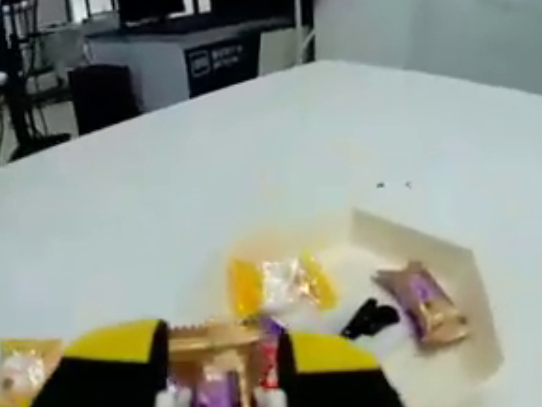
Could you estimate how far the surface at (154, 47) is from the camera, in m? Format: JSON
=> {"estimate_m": 2.07}
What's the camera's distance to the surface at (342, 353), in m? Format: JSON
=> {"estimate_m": 0.09}
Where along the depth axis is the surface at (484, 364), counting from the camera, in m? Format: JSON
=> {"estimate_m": 0.20}
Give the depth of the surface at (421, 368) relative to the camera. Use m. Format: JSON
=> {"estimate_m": 0.23}
